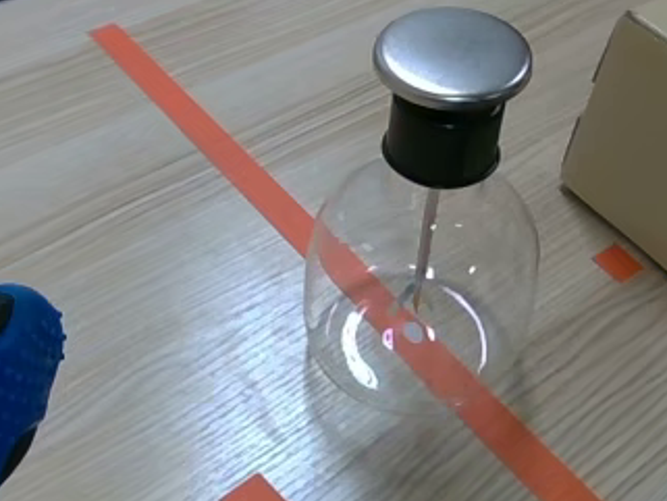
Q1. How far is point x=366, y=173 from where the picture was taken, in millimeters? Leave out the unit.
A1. 304

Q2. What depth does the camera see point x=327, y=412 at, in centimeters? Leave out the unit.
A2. 34.2

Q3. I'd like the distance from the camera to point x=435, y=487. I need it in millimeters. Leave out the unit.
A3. 322

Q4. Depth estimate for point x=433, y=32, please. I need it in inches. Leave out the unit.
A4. 10.3

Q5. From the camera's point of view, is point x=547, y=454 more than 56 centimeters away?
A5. No.

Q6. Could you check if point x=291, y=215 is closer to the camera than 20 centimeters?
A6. No.

